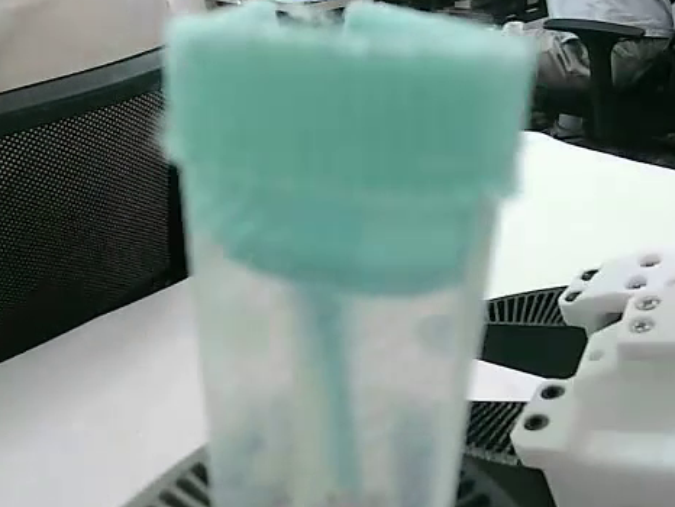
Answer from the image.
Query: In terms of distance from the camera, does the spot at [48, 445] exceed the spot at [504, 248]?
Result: no
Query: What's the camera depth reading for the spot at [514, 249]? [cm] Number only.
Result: 54.1
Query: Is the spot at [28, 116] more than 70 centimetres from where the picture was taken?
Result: no
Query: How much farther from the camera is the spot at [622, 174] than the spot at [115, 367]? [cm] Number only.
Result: 11.6
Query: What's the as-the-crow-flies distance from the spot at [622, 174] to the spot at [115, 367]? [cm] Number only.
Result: 48.1
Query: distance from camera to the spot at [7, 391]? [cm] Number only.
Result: 49.9
